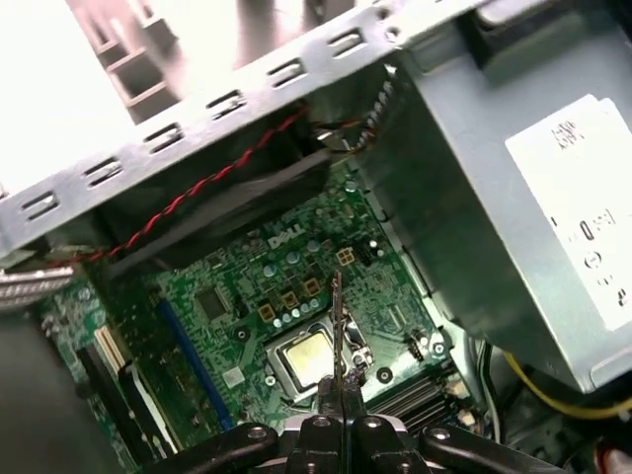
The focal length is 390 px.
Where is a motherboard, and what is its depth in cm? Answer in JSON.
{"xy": [179, 355], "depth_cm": 25.4}
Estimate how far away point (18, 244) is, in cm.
12.2
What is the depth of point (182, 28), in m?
0.290
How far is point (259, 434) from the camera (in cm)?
10.1
